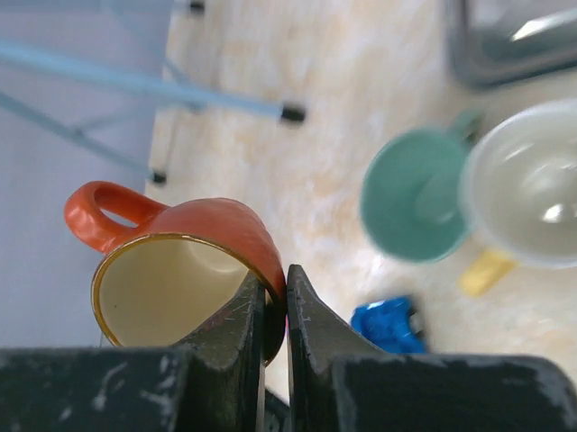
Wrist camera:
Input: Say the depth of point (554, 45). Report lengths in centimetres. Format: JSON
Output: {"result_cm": 27.0}
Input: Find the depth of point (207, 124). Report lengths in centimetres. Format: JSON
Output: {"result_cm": 50.9}
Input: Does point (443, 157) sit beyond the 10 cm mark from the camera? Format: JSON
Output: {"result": true}
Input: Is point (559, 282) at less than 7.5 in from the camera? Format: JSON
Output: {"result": false}
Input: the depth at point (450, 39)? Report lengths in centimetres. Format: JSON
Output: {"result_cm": 31.0}
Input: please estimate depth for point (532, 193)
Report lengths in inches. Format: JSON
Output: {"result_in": 9.0}
